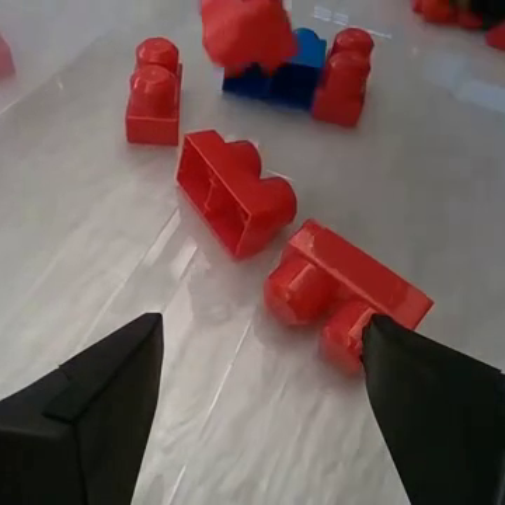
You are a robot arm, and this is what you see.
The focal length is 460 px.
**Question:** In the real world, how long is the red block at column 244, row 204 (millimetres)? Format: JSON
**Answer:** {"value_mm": 67}

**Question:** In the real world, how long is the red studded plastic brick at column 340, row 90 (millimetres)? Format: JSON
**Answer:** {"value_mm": 61}

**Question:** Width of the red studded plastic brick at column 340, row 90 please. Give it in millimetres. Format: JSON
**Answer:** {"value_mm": 26}

